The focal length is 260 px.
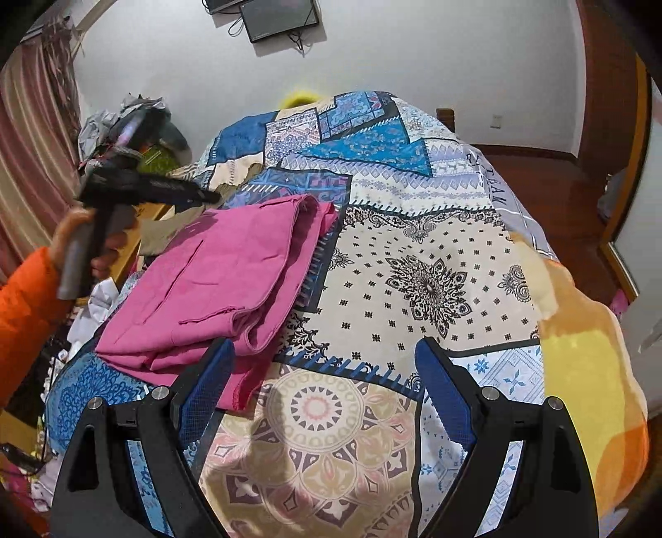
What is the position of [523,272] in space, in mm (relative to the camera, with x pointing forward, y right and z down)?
(212, 212, -2)

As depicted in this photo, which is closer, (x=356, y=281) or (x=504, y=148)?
(x=356, y=281)

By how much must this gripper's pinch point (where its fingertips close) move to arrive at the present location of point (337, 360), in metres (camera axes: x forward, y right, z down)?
(0.037, 0.008, 0.022)

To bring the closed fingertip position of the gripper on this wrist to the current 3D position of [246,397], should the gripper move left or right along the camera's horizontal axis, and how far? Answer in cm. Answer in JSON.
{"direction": "left", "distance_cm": 4.7}

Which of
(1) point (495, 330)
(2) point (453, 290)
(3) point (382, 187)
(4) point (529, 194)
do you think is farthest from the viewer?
(4) point (529, 194)

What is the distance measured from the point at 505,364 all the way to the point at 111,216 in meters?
0.396

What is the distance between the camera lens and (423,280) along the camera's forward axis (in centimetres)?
25.3

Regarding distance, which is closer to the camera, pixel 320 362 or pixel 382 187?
pixel 320 362

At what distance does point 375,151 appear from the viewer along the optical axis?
1.406 feet

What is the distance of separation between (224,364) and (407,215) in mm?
329

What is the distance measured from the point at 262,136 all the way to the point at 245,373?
0.753 meters

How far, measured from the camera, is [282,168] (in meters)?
0.402

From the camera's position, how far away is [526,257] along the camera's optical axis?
0.731ft

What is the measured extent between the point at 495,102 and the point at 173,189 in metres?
1.857

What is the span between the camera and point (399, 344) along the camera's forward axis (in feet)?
0.611

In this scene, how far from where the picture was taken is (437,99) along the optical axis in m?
1.186

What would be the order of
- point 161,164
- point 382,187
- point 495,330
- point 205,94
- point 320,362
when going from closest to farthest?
point 320,362 < point 495,330 < point 382,187 < point 205,94 < point 161,164

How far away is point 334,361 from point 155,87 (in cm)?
201.4

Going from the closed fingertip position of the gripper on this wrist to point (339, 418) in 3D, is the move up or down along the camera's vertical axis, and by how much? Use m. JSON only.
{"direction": "down", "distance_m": 0.048}

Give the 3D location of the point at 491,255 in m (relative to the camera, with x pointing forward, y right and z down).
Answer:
(0.240, 0.186, -0.021)

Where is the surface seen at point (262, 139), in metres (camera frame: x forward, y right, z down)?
(0.695, -0.189, -0.414)

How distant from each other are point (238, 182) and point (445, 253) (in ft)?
1.953

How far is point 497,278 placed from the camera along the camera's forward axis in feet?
0.731

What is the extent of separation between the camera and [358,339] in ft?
0.595

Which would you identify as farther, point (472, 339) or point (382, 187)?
point (382, 187)

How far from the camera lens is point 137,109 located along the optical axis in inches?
42.62

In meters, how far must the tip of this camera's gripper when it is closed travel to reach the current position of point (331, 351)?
0.045
